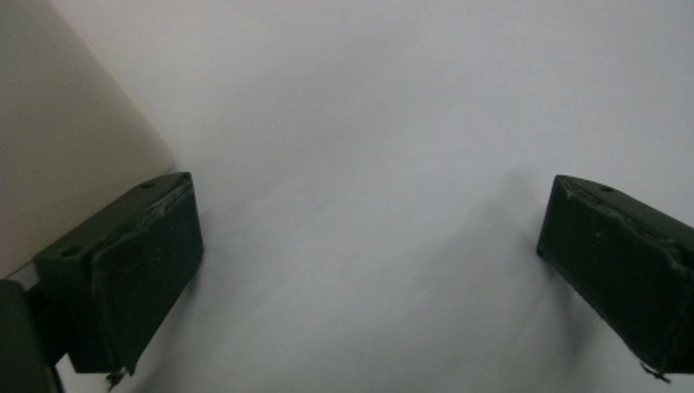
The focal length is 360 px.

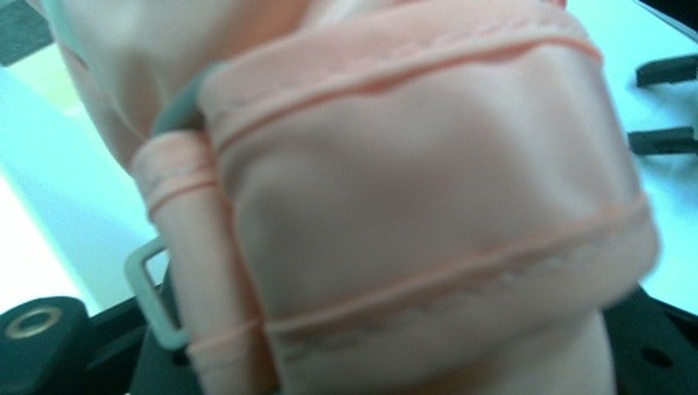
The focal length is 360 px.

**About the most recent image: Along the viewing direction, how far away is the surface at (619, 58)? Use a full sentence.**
The surface at (619, 58) lies at roughly 34.5 cm from the camera.

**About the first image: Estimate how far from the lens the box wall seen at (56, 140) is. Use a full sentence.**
The camera sees the box wall seen at (56, 140) at a depth of 7.5 cm.

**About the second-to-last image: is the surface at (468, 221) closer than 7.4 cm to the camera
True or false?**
false

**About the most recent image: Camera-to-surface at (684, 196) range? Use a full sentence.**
The distance from the camera to the surface at (684, 196) is 30.1 cm.

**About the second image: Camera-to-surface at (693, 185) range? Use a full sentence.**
Looking through the camera, the surface at (693, 185) is about 30.5 cm away.

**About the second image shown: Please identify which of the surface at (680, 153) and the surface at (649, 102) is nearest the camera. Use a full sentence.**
Of the two, the surface at (680, 153) and the surface at (649, 102), the one nearest the camera is the surface at (680, 153).

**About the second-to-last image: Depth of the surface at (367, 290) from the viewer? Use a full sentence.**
In camera coordinates, the surface at (367, 290) has a depth of 9.3 cm.

